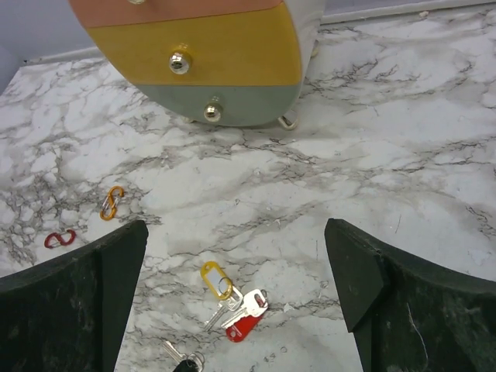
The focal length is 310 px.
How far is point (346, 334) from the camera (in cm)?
27.2
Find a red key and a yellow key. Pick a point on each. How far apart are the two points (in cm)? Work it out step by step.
Red key: at (238, 331), depth: about 30.2 cm
Yellow key: at (219, 283), depth: about 32.1 cm
Difference in the image plane: about 4.7 cm
Depth difference = 32.1 - 30.2 = 1.9 cm
Distance = sqrt(difference in the image plane^2 + depth difference^2) = sqrt(4.7^2 + 1.9^2) = 5.1 cm
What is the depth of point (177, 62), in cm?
29.4
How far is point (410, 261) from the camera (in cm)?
9.0
